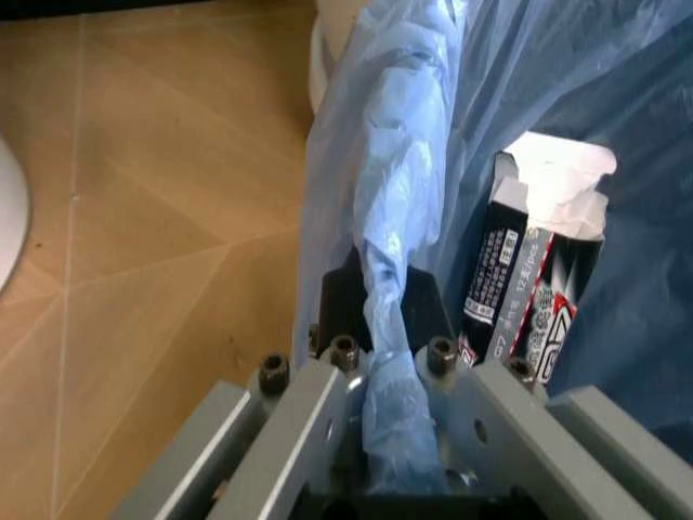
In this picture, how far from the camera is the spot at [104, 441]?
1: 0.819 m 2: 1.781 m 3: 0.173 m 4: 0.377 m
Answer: 4
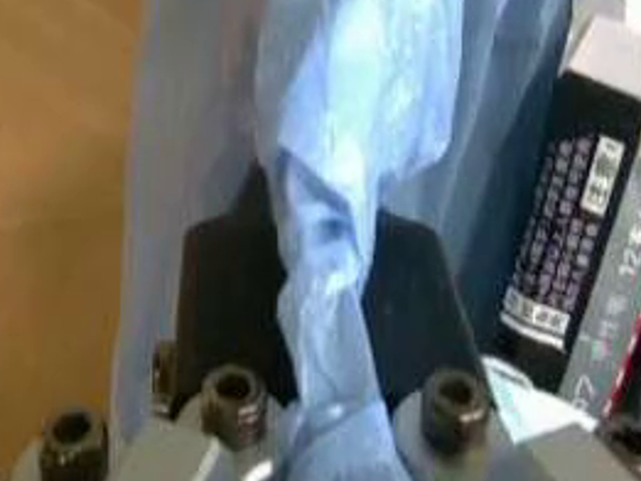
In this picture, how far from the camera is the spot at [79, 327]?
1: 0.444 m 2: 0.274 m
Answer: 1
